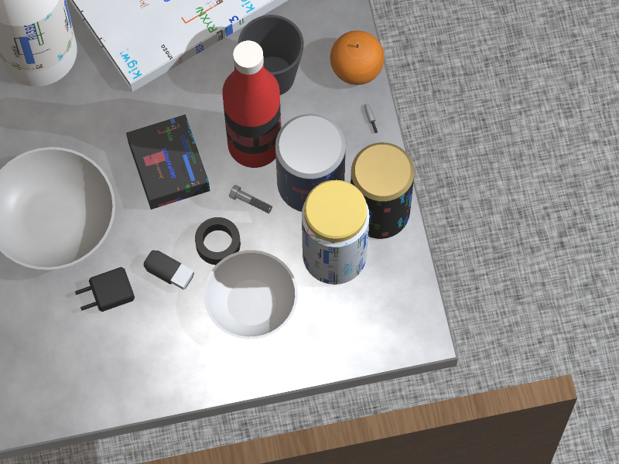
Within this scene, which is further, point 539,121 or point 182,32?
point 539,121

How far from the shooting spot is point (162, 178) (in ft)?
7.668

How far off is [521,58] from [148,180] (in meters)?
0.916

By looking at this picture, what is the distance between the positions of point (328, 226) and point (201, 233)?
0.189 metres

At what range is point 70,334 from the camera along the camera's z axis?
2306 mm

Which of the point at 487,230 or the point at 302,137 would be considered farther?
the point at 487,230

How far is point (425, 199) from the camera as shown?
3018 millimetres

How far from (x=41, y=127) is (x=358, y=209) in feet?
1.334

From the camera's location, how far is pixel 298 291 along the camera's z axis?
2322 mm

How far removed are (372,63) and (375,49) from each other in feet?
0.053

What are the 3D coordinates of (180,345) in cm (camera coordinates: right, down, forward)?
(-13.8, 12.1, 230.1)

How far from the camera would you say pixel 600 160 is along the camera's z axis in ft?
9.965

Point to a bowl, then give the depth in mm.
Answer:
(251, 295), 2316 mm

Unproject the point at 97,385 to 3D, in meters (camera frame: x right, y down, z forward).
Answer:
(-0.225, 0.163, 2.286)

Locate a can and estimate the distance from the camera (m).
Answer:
(308, 157), 2.257 m

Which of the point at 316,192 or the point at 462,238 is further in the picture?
the point at 462,238

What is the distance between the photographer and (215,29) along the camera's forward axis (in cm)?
240.6

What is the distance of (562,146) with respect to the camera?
3.045 m

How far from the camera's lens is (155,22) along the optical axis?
2.410m
